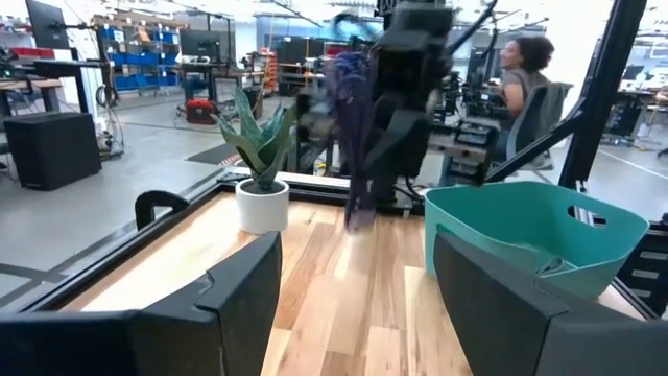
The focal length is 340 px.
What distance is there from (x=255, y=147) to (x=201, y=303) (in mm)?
524

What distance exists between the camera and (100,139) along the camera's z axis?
3.676 metres

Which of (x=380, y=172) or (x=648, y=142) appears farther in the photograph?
(x=648, y=142)

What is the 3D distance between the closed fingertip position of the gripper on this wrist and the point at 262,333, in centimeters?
4.1

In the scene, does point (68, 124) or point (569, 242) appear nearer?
point (569, 242)

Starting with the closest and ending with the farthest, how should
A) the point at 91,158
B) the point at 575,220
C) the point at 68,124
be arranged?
the point at 575,220
the point at 68,124
the point at 91,158

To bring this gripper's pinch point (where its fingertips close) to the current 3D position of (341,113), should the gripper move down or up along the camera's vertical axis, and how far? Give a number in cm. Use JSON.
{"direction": "up", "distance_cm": 8.0}

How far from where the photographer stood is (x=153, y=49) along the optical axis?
501.4cm

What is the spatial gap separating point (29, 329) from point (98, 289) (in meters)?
0.509

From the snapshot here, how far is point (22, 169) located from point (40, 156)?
0.229 m

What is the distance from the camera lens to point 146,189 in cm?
288.6

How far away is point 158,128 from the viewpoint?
495.5 cm

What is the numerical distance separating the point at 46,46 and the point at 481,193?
14.683 ft

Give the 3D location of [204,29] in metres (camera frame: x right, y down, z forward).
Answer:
(-1.907, -2.324, 4.844)

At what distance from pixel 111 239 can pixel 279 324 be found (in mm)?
2180

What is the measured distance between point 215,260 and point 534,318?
521mm

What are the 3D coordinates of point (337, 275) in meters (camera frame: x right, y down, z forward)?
(0.002, 0.126, 0.507)

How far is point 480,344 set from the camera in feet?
0.262

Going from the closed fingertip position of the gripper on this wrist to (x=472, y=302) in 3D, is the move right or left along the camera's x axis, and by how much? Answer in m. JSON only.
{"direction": "right", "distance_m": 0.024}

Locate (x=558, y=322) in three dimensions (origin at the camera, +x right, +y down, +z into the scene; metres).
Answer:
(0.038, 0.022, 0.057)

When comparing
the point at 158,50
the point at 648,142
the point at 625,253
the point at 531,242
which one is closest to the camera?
the point at 625,253

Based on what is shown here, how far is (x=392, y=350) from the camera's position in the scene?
37.8 centimetres

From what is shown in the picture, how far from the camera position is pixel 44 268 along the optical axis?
179.7 cm

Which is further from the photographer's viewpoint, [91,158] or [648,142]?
[648,142]

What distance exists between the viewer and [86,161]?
305.9cm

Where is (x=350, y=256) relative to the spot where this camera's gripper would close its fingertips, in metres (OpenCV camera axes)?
(0.013, 0.089, 0.450)

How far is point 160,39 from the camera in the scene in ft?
16.162
